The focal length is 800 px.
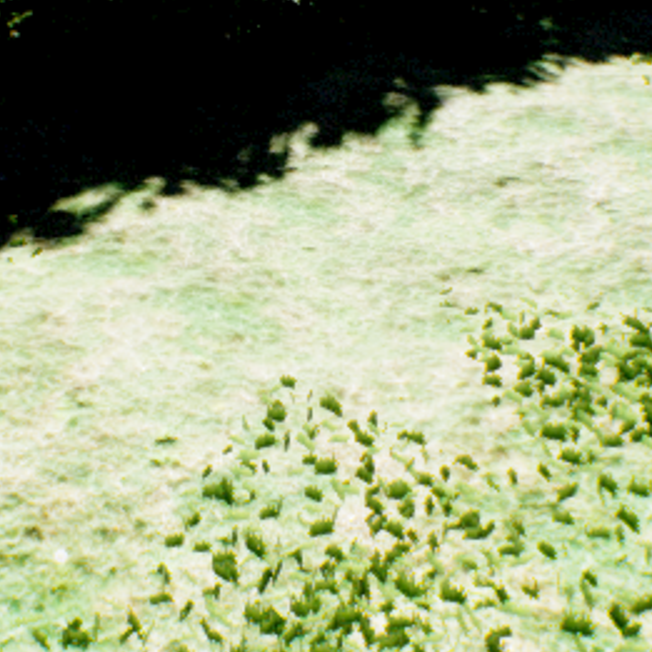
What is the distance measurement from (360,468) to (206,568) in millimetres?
803

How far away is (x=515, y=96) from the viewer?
718cm

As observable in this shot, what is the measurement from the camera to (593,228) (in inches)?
223

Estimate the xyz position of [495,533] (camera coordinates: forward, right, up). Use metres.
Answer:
(3.46, 0.67, -0.81)

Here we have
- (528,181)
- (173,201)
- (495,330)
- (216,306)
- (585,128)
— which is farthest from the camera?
(585,128)

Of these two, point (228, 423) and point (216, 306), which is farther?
point (216, 306)

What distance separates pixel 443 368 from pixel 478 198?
208 centimetres

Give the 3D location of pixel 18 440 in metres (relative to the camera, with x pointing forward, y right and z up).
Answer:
(3.44, -1.33, -0.48)

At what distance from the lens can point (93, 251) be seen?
4.79 metres

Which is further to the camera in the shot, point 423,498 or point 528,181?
point 528,181

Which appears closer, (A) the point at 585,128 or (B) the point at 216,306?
(B) the point at 216,306

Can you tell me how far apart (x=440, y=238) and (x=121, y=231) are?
6.99 ft

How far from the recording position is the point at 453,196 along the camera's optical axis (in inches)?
235

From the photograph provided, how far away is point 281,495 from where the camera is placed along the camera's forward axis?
3315 mm

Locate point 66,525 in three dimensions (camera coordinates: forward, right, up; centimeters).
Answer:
(313, -101, -75)

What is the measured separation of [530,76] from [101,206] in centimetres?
464

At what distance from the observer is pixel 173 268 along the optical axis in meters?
4.69

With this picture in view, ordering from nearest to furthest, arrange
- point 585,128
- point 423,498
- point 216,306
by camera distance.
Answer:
point 423,498
point 216,306
point 585,128

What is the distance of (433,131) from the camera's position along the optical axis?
6.56 m

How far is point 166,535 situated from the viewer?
10.3 feet

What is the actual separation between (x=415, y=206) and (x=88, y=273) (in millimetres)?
2459

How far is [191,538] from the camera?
124 inches

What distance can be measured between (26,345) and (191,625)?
1766 millimetres
